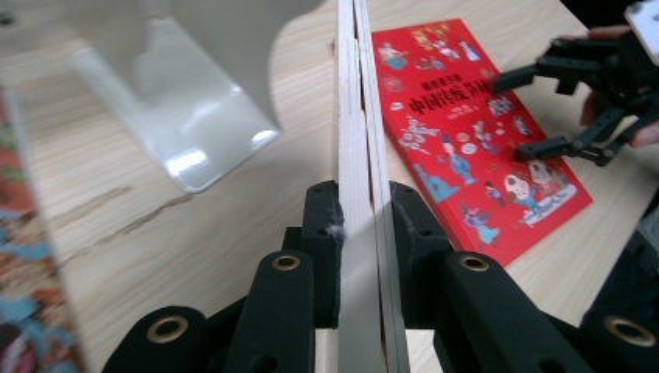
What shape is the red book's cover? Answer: Rectangular
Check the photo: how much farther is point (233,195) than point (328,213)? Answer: It's 146 mm farther away.
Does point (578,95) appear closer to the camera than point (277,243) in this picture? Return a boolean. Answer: false
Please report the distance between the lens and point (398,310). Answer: Roughly 77 mm.
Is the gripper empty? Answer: No, it's holding something.
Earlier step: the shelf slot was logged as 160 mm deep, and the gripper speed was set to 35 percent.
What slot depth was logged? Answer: 160 mm
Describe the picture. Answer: A black gripper holds a book edge-on above a light wood-grain table, with a red illustrated book, a pale bent plate and another black gripper nearby.
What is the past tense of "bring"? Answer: Brought
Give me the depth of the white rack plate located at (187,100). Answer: Looks like 250 mm.
